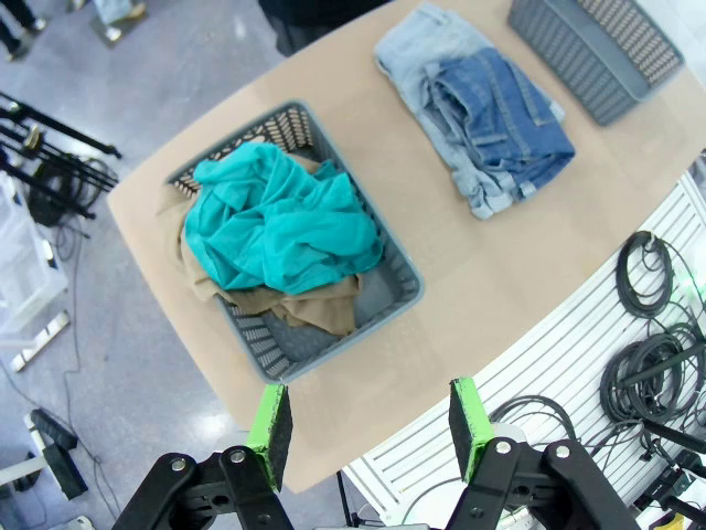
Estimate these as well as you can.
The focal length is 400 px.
Looking at this photo, is pixel (346,204) or pixel (137,131) farther from where the picture was taken? Answer: pixel (137,131)
Looking at this photo, is pixel (146,467) or pixel (160,175) farther from where the picture was taken? Answer: pixel (146,467)
I'd like the distance from the camera to pixel (86,253). (Unit: m) Leave out the unit. Answer: 1.54
is pixel (6,276) further away than 0.9 metres from cam
Return a boolean. Answer: true
Camera-to-pixel (22,334) range (m)? Leave out the unit. Answer: 1.52
